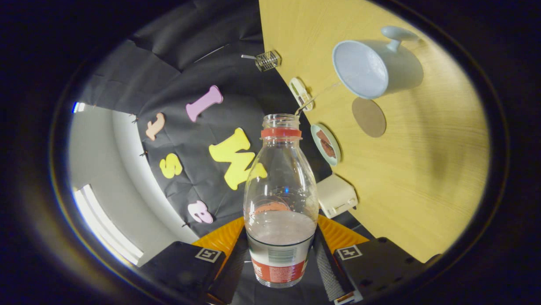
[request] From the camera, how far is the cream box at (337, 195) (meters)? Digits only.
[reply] 0.492
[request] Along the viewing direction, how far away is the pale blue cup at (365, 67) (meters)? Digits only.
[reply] 0.083
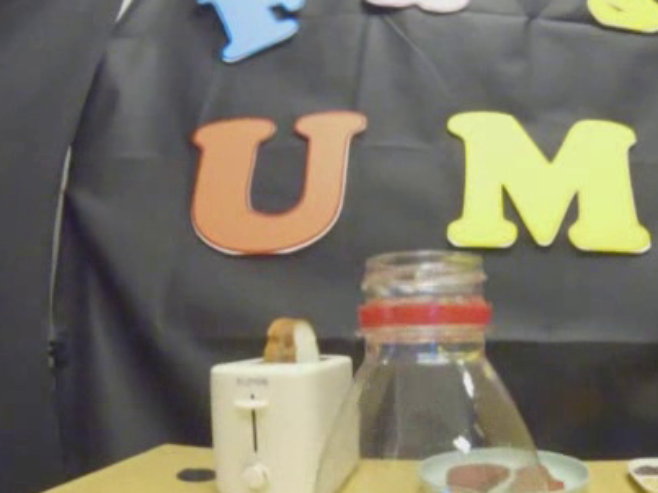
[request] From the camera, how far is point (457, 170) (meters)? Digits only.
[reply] 0.884
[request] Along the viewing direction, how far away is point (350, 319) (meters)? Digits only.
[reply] 0.813
